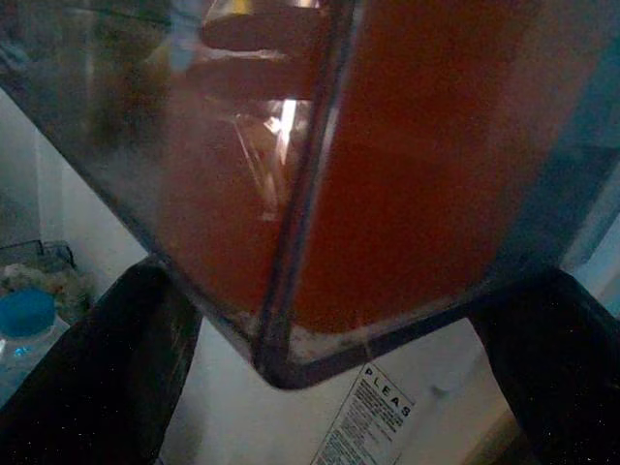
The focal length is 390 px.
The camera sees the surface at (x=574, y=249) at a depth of 8.9 centimetres.
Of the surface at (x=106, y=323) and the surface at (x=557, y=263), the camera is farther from the surface at (x=557, y=263).
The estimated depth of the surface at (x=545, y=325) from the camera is 7.1 centimetres.
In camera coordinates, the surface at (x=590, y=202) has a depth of 7.6 centimetres.
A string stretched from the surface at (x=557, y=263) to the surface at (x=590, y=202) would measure 1.8 centimetres.
